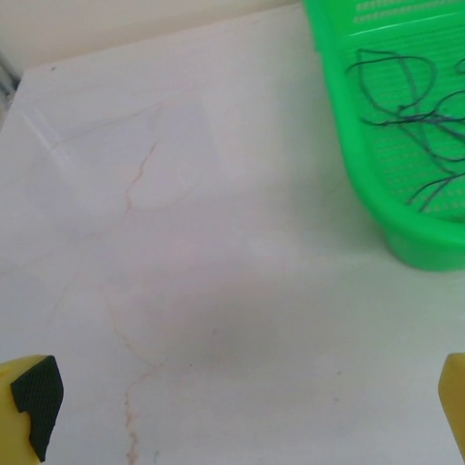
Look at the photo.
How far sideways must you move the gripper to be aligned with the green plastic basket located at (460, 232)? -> 99 millimeters to the right
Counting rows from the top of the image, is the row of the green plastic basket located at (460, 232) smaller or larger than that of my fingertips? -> smaller
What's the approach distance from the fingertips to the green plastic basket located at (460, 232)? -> roughly 91 millimeters
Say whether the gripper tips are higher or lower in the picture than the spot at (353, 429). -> higher
